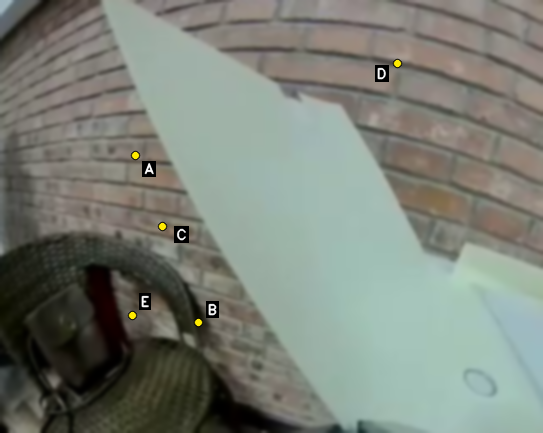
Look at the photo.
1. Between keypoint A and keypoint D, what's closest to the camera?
keypoint D
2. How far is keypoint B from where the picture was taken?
approximately 685 millimetres
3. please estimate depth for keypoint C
approximately 657 millimetres
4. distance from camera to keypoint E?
approximately 807 millimetres
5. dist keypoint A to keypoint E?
approximately 505 millimetres
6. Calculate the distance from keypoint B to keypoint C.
approximately 273 millimetres
